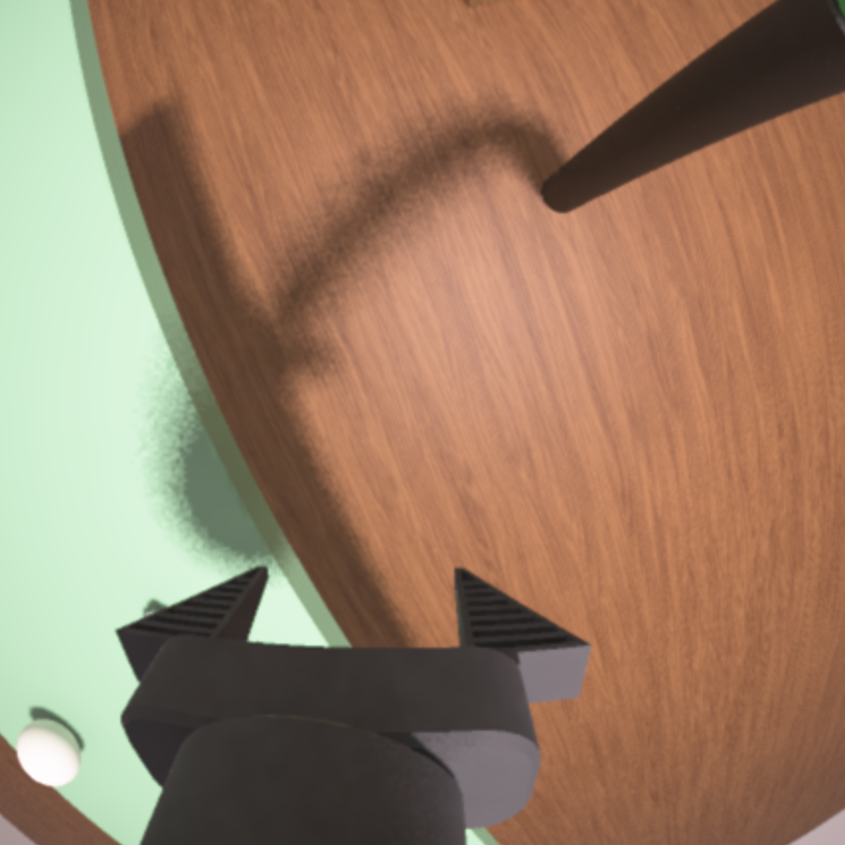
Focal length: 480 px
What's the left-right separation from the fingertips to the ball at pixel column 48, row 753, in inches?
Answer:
12.3 inches to the left
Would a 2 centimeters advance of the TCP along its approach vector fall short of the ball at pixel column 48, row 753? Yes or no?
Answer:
Yes
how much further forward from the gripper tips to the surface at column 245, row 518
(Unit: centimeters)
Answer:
Approx. 7.9 centimeters
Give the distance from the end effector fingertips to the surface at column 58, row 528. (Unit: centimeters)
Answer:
Approx. 23.5 centimeters
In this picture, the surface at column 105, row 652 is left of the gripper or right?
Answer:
Left
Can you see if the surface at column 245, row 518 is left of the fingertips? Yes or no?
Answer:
Yes
